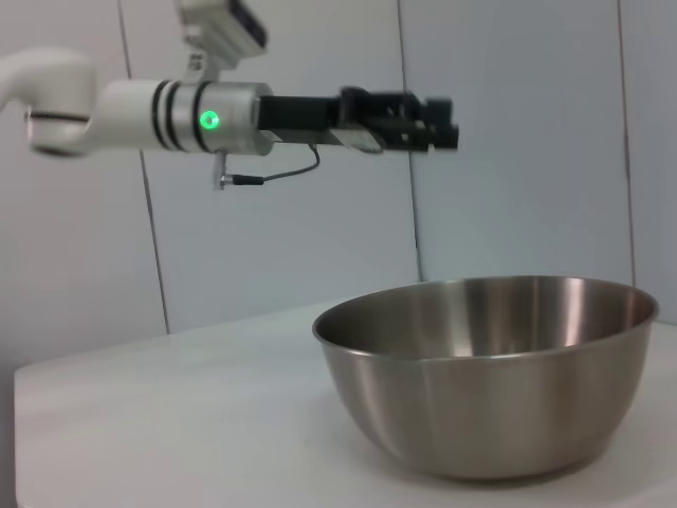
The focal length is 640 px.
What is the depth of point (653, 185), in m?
0.644
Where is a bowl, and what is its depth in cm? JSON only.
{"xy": [488, 381], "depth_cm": 33.6}
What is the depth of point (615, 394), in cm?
35.3
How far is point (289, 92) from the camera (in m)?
0.920
